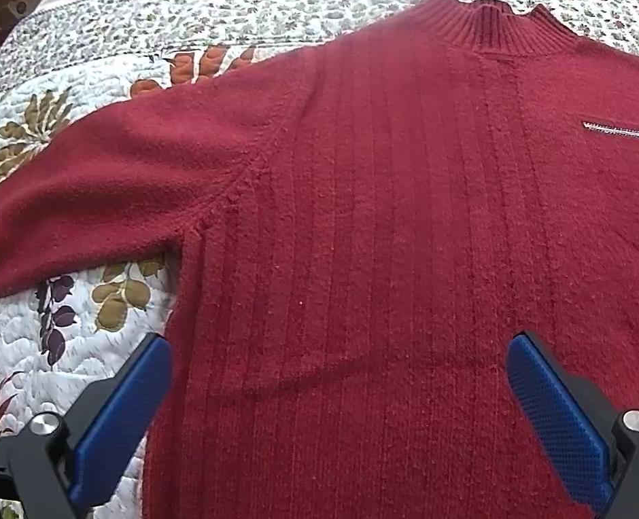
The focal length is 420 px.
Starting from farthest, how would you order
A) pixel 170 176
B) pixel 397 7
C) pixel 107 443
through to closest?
pixel 397 7 > pixel 170 176 > pixel 107 443

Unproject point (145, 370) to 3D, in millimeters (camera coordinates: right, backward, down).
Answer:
(-46, -102, 30)

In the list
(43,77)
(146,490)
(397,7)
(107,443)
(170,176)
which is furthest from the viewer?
(43,77)

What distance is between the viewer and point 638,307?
205mm

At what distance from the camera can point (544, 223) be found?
0.772ft

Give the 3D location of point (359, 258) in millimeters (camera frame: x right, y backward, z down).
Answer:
(23, -246, 0)

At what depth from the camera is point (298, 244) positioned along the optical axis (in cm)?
25.8

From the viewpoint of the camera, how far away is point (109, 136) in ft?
0.991

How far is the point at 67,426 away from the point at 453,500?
0.195 meters

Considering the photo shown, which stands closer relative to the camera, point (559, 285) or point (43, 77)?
point (559, 285)

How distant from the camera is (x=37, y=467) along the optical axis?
0.190ft

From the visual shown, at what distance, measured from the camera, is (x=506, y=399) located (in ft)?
0.673

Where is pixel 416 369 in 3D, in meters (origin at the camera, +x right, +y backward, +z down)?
(0.052, -0.220, 0.061)

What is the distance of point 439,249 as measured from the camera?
0.790 feet

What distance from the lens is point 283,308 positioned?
0.243 m

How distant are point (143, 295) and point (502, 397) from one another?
23.0 centimetres

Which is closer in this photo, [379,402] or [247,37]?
[379,402]

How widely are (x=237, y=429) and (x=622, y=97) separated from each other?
0.377 meters

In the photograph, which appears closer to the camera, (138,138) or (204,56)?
(138,138)

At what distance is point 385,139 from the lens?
0.912 ft

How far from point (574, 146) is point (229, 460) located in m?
0.305

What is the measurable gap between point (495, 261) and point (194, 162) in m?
0.214

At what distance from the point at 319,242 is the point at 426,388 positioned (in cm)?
10.7
